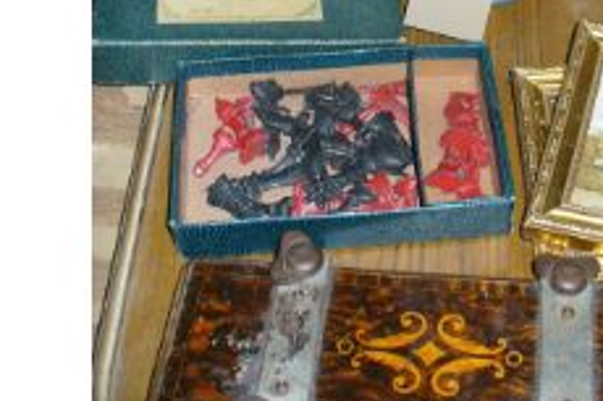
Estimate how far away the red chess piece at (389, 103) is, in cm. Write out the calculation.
Edge pixels: (363, 101), (408, 101)
Physical size ≈ 3.4 cm
Size in the image = 408 − 363 = 45 px
Focal length ≈ 1130 px
Distance = focal length × physical size / size in the image = 1130 × 3.4 / 45 = 85.4 cm
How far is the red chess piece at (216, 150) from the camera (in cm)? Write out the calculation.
Edge pixels: (227, 131), (200, 177)
Physical size ≈ 3.8 cm
Size in the image = √((227 − 200)² + (177 − 131)²) = 53 px
Distance = focal length × physical size / size in the image = 1130 × 3.8 / 53 = 81.0 cm
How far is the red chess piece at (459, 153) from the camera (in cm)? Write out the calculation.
Edge pixels: (457, 91), (460, 201)
Physical size ≈ 7.8 cm
Size in the image = √((460 − 457)² + (201 − 91)²) = 110 px
Distance = focal length × physical size / size in the image = 1130 × 7.8 / 110 = 80.1 cm
